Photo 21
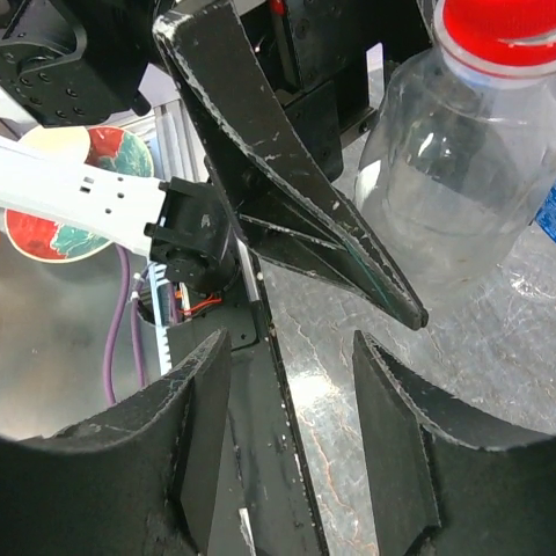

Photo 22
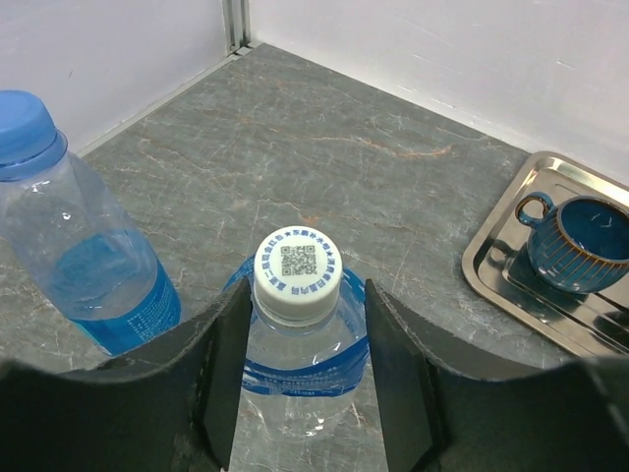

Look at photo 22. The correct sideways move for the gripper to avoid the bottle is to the right.
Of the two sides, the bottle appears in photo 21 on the right.
